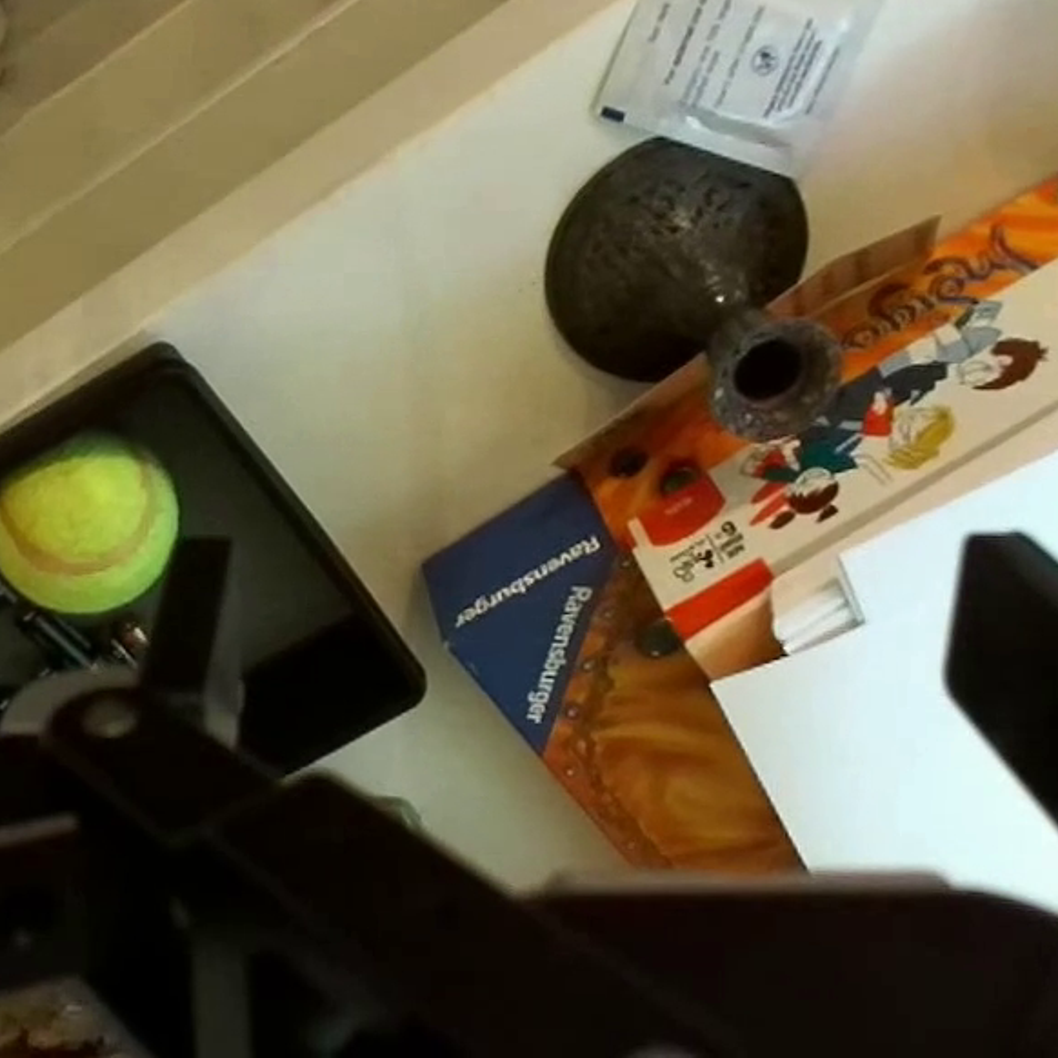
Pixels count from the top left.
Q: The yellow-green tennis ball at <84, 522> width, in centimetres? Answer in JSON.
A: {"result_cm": 6.3}
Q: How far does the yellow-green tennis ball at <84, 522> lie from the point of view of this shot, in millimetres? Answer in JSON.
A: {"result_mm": 437}
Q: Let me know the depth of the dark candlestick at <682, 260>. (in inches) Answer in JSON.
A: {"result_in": 17.7}
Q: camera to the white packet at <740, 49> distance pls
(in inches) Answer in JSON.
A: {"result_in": 16.8}
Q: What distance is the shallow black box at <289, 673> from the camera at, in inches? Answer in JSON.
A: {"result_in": 20.2}
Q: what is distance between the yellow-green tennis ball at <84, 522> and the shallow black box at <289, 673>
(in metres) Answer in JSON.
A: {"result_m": 0.119}
